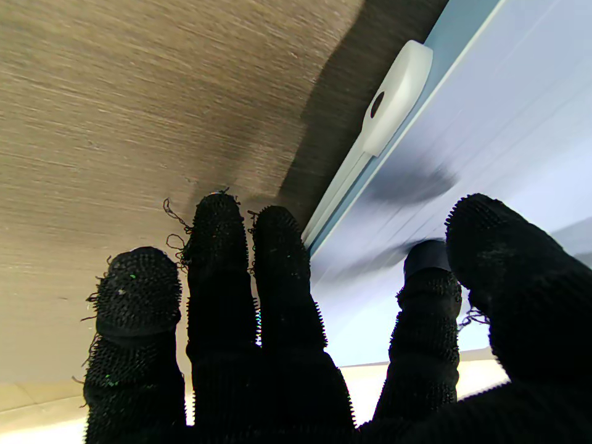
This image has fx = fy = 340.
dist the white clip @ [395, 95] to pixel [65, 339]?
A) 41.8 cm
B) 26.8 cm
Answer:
B) 26.8 cm
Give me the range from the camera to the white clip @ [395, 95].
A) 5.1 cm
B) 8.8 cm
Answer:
B) 8.8 cm
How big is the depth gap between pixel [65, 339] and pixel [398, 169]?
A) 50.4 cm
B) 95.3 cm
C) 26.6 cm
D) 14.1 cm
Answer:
D) 14.1 cm
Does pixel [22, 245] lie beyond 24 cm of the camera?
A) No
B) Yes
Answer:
A) No
